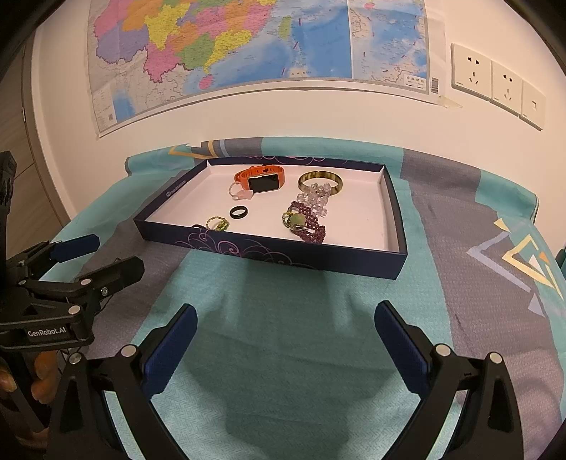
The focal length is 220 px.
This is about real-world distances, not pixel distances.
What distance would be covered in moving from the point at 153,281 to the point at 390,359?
0.722ft

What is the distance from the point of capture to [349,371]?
0.376ft

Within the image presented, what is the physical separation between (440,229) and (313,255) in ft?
0.56

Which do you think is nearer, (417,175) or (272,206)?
(272,206)

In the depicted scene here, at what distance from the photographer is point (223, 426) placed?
0.293ft

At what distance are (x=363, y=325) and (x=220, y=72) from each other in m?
0.46

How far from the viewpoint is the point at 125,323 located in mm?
149

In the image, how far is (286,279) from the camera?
183 mm

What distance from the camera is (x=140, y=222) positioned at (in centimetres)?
22.5

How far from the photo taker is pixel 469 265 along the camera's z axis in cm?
16.6

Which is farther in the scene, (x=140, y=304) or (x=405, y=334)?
(x=140, y=304)

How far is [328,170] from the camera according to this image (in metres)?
0.32

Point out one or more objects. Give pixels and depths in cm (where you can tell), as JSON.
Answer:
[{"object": "purple beaded bracelet", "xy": [308, 222]}, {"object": "clear bead bracelet", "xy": [317, 197]}, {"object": "black ring", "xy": [238, 212]}, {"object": "orange watch", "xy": [260, 179], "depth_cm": 28.9}, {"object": "dark blue box", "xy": [397, 219], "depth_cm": 19.7}, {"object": "green-stone ring", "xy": [217, 223]}]

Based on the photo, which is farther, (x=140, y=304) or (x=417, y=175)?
(x=417, y=175)

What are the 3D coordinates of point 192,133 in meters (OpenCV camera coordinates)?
(-0.201, -0.220, 0.429)

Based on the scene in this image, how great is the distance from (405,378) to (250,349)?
10.4 cm

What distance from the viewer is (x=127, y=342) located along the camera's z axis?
133 mm

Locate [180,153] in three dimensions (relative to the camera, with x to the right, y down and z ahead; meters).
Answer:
(-0.235, -0.179, 0.443)
